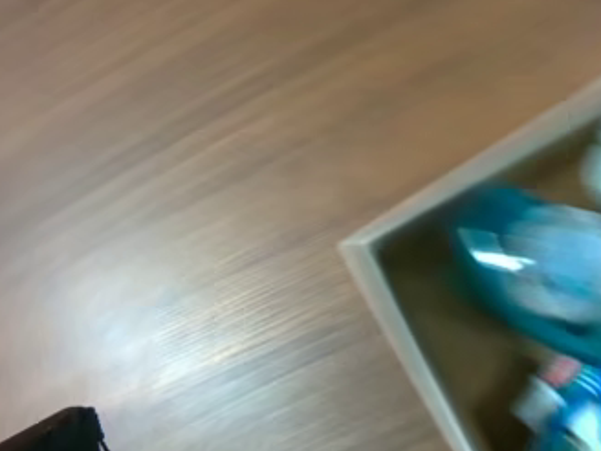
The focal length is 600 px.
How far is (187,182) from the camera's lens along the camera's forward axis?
0.387 metres

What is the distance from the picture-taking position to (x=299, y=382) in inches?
13.71

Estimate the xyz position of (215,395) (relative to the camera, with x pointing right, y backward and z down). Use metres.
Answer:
(-0.049, -0.362, 0.100)

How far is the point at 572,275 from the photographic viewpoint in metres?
0.152

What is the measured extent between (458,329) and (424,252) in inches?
1.87

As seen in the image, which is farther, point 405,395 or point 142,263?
point 142,263

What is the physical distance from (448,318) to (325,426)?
3.68 inches

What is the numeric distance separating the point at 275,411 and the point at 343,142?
16.3 centimetres

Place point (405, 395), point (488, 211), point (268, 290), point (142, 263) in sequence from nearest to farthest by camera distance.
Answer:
point (488, 211), point (405, 395), point (268, 290), point (142, 263)

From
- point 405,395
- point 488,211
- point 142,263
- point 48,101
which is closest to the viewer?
point 488,211

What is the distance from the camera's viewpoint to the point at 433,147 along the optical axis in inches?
13.56

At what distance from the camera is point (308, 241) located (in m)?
0.359

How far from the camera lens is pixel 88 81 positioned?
0.419 metres

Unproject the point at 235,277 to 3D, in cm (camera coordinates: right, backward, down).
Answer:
(-3.8, -36.9, 3.2)

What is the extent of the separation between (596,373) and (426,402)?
0.308ft

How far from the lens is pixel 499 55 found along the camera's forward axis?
0.340 metres

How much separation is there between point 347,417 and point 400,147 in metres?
0.159

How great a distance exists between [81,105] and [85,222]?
7.9 cm

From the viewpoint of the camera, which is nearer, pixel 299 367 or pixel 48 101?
pixel 299 367

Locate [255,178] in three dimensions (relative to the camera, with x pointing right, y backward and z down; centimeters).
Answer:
(-2.6, -37.4, -2.9)

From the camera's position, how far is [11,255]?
41.6cm

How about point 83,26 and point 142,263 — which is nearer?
point 142,263

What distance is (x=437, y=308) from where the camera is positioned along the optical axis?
1.080ft
